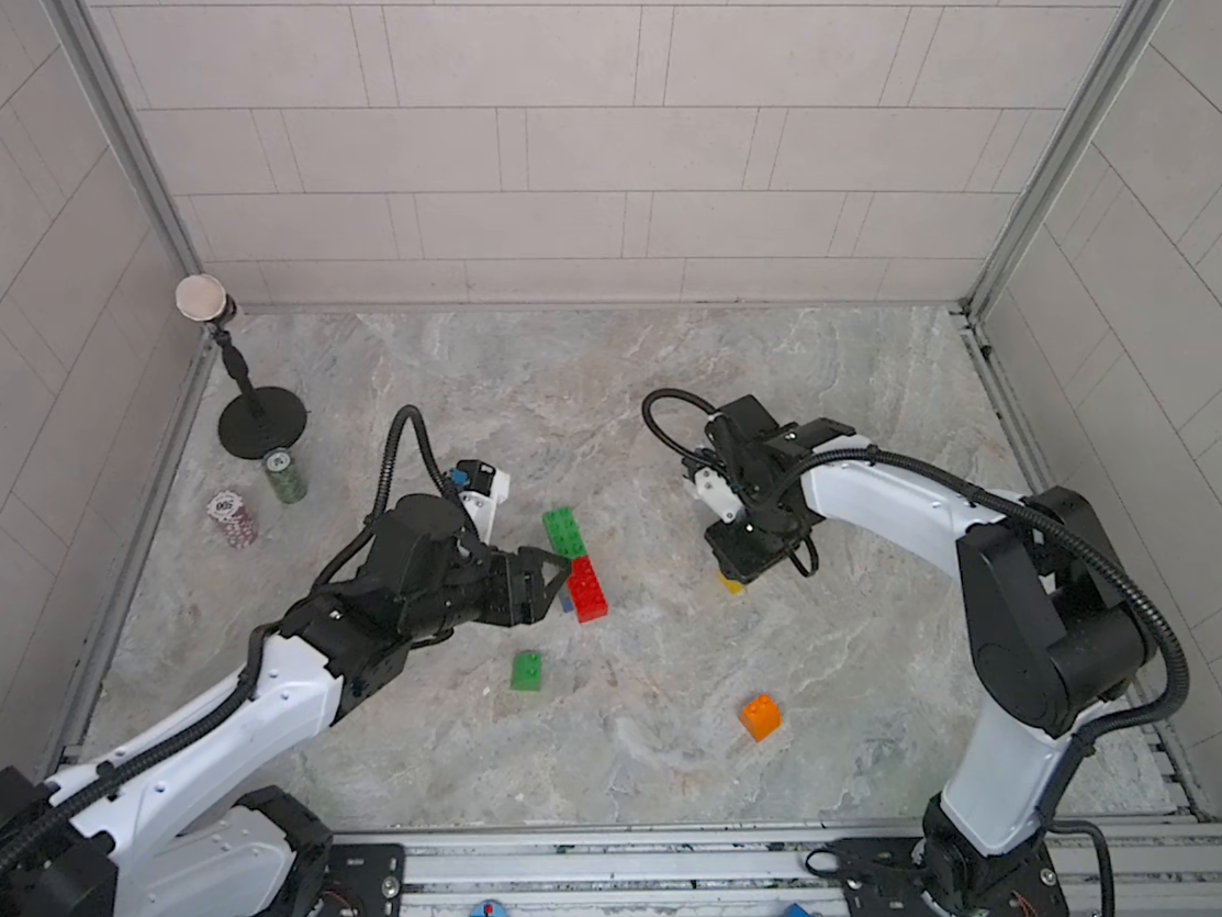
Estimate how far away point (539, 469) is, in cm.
103.0
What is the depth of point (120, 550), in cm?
99.0
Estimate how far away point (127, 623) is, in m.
0.893
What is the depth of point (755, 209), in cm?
112.6
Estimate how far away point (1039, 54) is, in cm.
95.1
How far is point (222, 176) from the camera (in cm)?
106.7
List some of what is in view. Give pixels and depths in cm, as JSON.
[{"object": "green can", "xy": [282, 469], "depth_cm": 95.2}, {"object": "pink white small cup", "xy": [238, 525], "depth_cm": 92.0}, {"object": "black microphone stand", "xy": [261, 424], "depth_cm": 104.8}, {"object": "orange square lego brick", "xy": [763, 717], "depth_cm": 82.3}, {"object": "small green lego brick", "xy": [526, 672], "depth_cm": 84.8}]
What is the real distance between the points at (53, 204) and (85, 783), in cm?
68.5
